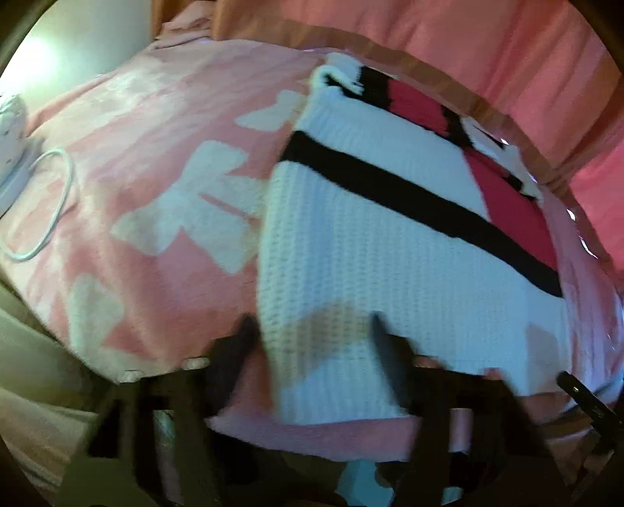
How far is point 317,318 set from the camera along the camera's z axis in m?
0.12

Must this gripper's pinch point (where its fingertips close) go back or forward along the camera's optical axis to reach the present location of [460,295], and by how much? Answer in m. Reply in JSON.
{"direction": "forward", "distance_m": 0.028}

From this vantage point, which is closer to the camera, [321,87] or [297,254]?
[297,254]

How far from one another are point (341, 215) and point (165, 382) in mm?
138

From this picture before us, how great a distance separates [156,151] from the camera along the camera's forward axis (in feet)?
0.56

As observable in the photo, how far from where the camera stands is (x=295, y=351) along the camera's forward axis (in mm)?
113

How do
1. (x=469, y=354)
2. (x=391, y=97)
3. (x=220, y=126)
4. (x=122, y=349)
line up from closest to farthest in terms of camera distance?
(x=122, y=349)
(x=469, y=354)
(x=220, y=126)
(x=391, y=97)

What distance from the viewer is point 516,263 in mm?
197

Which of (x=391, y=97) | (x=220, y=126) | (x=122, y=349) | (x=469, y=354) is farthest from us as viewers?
(x=391, y=97)

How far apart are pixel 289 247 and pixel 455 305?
0.419 feet

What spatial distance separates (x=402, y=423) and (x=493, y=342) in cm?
10.5

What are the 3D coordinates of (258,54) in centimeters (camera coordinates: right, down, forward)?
(-8.5, -33.3, 29.2)

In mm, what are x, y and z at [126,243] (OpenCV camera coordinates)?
(-118, -8, 124)

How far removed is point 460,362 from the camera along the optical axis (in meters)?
0.14

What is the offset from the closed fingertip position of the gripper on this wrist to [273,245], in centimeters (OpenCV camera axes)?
(-2.0, -4.0, 0.3)

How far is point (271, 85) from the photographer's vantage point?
0.855 ft

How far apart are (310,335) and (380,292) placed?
2.06 inches

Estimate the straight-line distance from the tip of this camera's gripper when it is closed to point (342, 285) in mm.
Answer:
27

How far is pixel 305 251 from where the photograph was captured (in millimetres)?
136

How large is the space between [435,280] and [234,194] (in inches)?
6.20

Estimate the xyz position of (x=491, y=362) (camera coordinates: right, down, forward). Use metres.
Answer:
(0.145, 0.086, 0.139)

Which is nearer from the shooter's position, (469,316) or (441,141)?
(469,316)

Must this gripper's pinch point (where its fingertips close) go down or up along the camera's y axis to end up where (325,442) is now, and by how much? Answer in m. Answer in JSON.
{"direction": "down", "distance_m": 0.065}

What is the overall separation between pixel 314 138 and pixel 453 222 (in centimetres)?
14.7

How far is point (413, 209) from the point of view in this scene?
7.30 inches

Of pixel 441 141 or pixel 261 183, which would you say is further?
pixel 441 141

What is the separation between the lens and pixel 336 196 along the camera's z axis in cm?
16.7
